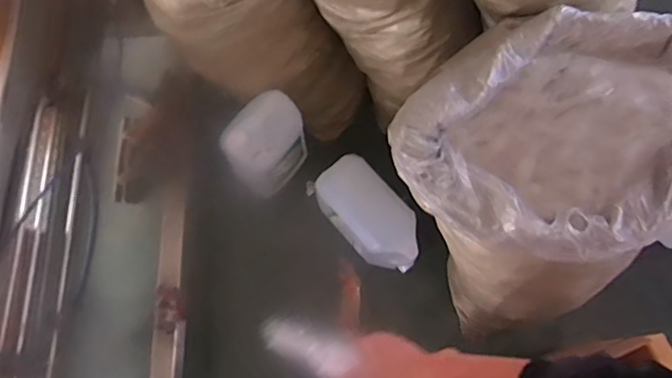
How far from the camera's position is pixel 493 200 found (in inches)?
39.47

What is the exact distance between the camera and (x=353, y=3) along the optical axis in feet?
4.03

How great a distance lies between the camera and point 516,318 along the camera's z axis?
51.32 inches

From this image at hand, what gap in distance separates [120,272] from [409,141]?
106.3 centimetres

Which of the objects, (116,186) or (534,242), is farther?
(116,186)

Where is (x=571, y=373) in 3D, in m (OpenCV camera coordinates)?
(0.216, 0.169, 0.486)

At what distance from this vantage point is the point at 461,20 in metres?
1.34

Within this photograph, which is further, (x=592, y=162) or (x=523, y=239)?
(x=592, y=162)

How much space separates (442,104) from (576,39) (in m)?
0.30

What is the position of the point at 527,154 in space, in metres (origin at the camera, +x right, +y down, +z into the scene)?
(0.462, -0.082, 1.275)

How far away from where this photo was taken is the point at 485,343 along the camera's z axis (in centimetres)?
132.8

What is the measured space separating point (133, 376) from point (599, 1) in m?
1.61

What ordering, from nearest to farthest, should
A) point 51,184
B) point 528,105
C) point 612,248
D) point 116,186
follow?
1. point 612,248
2. point 528,105
3. point 51,184
4. point 116,186

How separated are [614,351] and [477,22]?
845 mm

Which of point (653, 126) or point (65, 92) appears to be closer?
point (653, 126)

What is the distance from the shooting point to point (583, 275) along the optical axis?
1.22 m

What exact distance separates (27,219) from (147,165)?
44.7 cm

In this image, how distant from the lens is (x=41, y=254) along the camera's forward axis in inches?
48.13

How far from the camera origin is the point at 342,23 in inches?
51.52

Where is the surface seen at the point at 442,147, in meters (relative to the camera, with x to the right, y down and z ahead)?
(0.211, -0.082, 1.049)

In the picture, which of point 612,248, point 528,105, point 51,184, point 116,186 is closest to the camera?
point 612,248

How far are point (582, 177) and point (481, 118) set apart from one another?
267mm

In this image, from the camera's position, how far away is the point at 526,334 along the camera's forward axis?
4.291 ft
